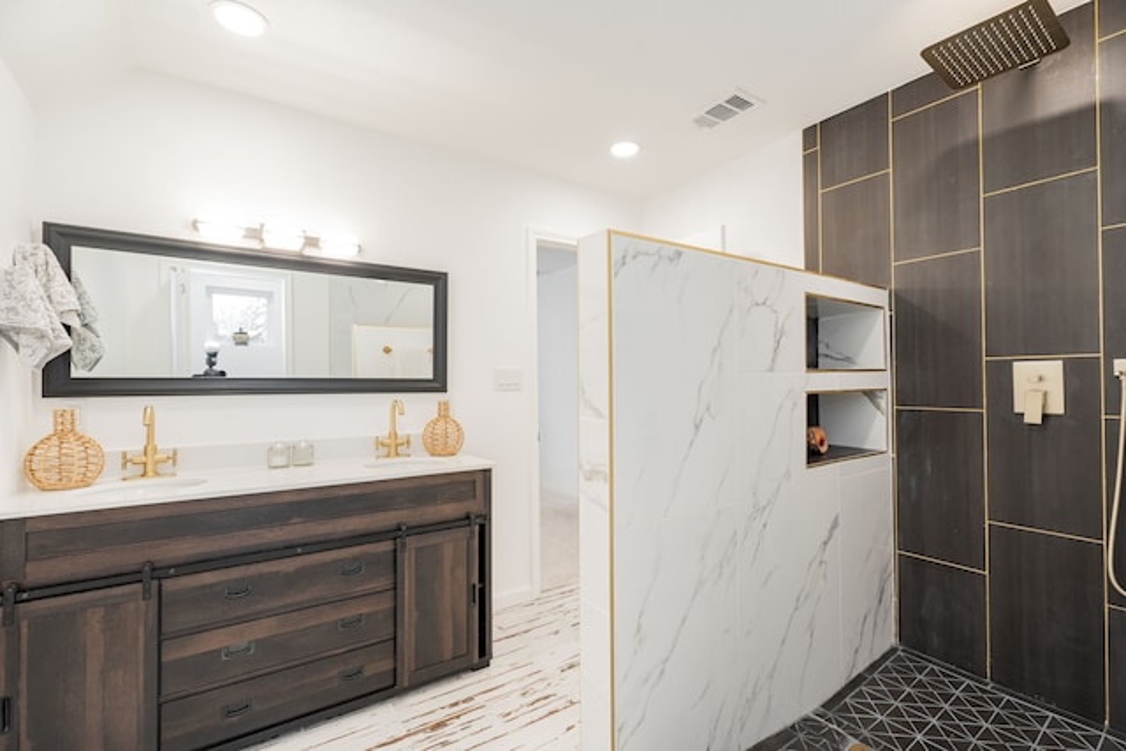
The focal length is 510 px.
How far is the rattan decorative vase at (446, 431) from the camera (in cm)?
273.4
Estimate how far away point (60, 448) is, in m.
1.828
